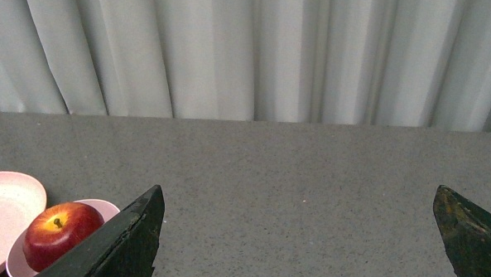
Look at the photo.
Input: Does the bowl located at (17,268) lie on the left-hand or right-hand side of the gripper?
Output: Confirmed: left.
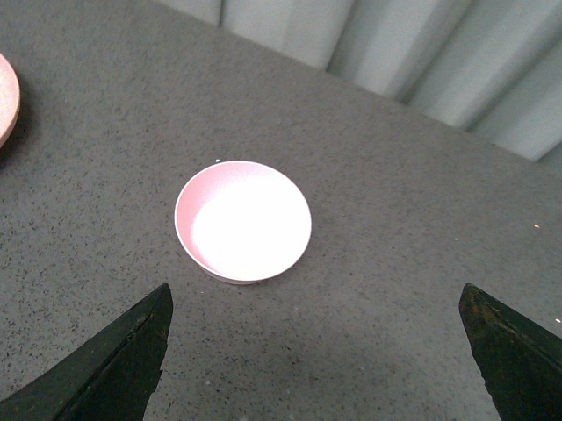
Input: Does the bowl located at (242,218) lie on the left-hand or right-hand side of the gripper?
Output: Confirmed: left.
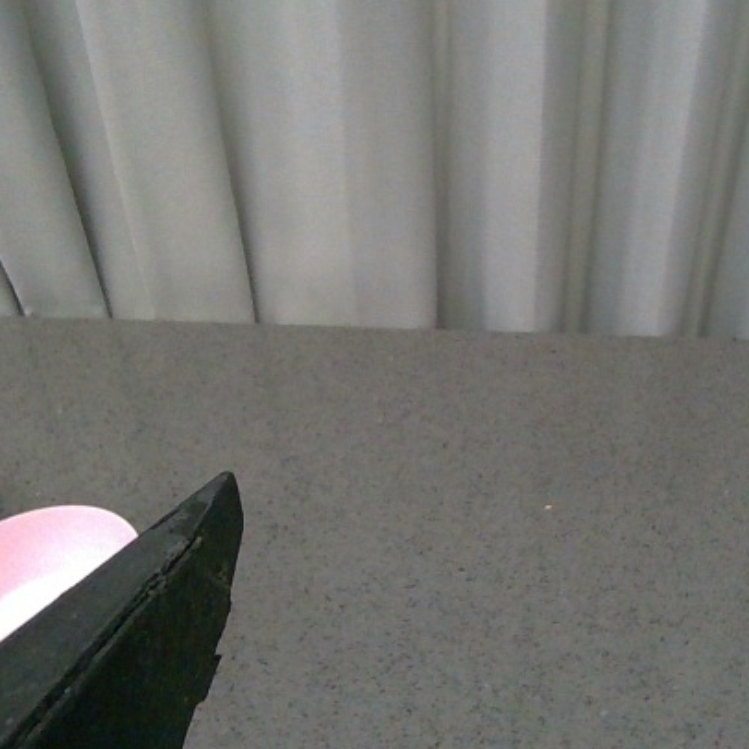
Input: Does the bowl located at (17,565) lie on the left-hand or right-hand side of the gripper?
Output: Confirmed: left.
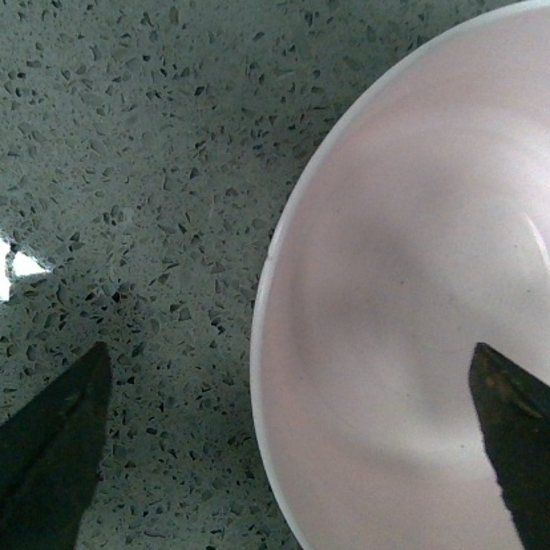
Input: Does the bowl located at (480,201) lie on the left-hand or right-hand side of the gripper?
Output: Confirmed: right.
